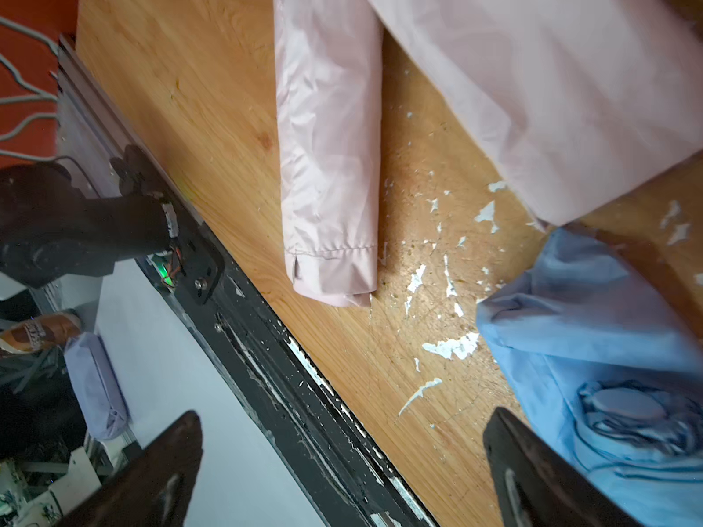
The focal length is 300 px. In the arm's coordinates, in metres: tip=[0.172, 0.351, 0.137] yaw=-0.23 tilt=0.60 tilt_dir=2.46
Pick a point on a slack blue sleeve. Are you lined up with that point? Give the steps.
Slack blue sleeve: pixel (573, 296)
Where the gripper would land if lowered straight down: (445, 304)
Gap right in the picture ≈ 0.062 m
Gap up in the picture ≈ 0.027 m
Picture right, in the arm's axes = (cos(yaw), sin(yaw)) = (cos(-0.23), sin(-0.23)) = (0.974, -0.228)
Picture up, in the arm's axes = (-sin(yaw), cos(yaw)) = (0.228, 0.974)
Move = gap right · picture right + gap up · picture up = 0.062 · (0.974, -0.228) + 0.027 · (0.228, 0.974) = (0.067, 0.012) m
Target = tip + move = (0.172, 0.351) + (0.067, 0.012) = (0.239, 0.363) m
Length of the move = √(0.067² + 0.012²) = 0.068 m
Lined up (within 0.02 m)? 0.068 ≥ 0.02, so no
